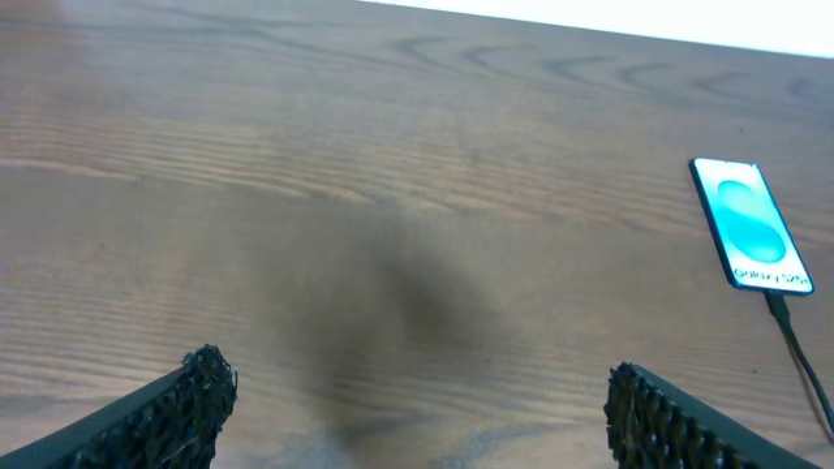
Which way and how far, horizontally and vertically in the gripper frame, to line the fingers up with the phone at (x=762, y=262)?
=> right by 32.2 centimetres, down by 12.4 centimetres
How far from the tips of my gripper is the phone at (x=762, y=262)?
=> 43.9 centimetres
